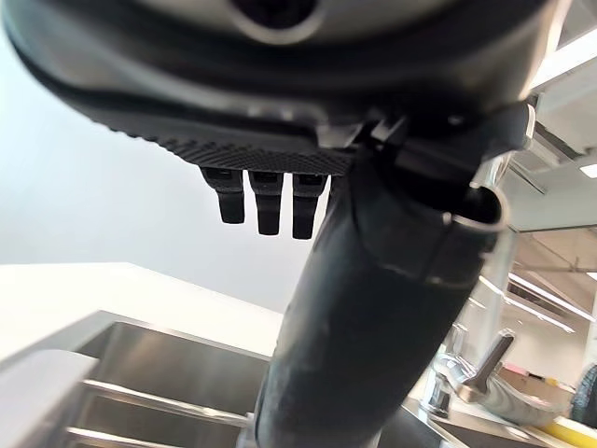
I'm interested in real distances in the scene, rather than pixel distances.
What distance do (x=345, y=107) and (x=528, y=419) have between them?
782 millimetres

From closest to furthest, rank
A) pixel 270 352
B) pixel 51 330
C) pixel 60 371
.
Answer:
1. pixel 60 371
2. pixel 51 330
3. pixel 270 352

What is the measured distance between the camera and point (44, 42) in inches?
1.73

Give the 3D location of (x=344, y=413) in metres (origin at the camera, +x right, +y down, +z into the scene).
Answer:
(0.009, 0.046, 0.073)

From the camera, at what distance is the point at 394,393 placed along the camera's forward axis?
2.75 inches

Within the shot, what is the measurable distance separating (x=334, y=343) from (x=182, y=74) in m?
0.062

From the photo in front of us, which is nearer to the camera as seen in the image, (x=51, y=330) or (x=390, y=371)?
(x=390, y=371)

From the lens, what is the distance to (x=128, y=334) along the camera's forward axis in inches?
12.86

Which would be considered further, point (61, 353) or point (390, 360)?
point (61, 353)

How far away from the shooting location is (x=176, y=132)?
62 mm

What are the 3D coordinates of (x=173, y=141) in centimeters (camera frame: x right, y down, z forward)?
(-3.3, -2.3, 6.9)

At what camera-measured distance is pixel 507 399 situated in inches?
22.49

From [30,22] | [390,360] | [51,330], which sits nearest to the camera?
[30,22]

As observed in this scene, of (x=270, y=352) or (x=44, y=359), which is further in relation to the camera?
(x=270, y=352)

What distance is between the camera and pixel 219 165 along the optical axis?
89 mm

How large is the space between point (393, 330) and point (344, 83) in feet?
0.162

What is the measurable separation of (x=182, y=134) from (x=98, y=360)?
323 millimetres

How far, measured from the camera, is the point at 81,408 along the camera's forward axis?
0.192m

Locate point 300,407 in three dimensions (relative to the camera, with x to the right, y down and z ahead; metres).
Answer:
(-0.003, 0.046, 0.077)

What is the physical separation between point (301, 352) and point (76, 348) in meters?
0.272

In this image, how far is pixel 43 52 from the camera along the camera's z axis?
0.149 feet

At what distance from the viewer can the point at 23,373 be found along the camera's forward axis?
16.2 cm
